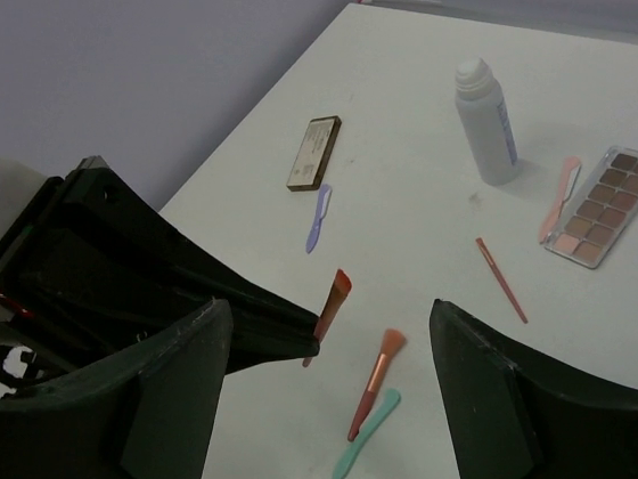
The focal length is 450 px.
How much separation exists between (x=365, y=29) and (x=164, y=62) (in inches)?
13.50

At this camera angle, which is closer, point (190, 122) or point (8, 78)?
point (8, 78)

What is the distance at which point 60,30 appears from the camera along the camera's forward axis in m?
0.63

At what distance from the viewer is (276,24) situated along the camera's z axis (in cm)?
81.2

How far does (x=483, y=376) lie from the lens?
0.303 feet

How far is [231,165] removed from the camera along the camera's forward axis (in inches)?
30.05

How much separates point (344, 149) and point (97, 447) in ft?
1.99

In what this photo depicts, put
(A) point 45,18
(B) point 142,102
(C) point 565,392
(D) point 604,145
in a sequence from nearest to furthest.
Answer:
1. (C) point 565,392
2. (D) point 604,145
3. (A) point 45,18
4. (B) point 142,102

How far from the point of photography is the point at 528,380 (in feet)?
0.25

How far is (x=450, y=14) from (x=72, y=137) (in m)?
0.63

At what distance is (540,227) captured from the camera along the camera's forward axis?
17.62 inches

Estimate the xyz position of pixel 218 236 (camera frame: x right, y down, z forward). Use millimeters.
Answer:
(-153, -4, 685)

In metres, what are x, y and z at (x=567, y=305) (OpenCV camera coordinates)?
(0.226, 0.059, 0.399)

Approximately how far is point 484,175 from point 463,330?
42.3cm

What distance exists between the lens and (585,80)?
51.1 centimetres

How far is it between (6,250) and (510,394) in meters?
0.18

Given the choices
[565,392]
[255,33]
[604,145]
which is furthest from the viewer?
[255,33]

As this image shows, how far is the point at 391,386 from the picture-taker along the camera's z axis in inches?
17.33

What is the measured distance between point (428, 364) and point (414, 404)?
0.04m

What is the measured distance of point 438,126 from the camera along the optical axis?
0.58 meters

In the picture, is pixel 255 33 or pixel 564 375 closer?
pixel 564 375

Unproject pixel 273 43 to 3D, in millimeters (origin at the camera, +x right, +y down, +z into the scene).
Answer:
(-82, -358, 826)

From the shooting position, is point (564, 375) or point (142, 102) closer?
point (564, 375)
